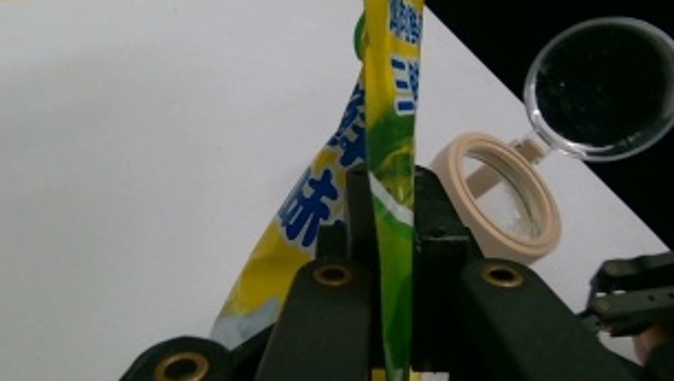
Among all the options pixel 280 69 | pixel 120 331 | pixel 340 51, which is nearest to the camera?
pixel 120 331

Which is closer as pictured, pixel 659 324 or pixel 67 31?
pixel 659 324

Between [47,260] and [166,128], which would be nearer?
[47,260]

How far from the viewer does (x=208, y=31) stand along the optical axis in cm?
35.6

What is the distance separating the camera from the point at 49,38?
0.936 ft

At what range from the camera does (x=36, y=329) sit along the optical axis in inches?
7.93

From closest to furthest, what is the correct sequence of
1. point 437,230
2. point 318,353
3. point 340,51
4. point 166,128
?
1. point 318,353
2. point 437,230
3. point 166,128
4. point 340,51

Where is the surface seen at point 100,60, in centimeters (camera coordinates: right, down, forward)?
(-14.7, -8.1, 29.5)

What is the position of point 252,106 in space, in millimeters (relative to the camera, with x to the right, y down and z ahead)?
(-59, -59, 335)

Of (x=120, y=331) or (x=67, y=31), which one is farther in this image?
(x=67, y=31)

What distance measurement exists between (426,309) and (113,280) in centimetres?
19.1

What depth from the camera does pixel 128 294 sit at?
227 millimetres

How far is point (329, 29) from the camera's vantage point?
1.425 feet

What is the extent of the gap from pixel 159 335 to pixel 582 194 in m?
0.425

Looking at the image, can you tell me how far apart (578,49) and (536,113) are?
0.041 metres

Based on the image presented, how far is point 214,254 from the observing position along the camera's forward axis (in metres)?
0.260

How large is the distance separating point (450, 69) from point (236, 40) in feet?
0.781

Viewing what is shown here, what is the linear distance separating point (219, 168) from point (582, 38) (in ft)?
0.719

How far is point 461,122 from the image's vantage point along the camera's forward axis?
45.5 cm

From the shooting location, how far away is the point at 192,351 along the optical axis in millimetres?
62

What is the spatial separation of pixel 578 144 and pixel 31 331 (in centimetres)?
29.4

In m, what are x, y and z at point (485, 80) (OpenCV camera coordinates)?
(0.164, -0.121, 0.525)

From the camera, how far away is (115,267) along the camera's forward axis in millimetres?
232
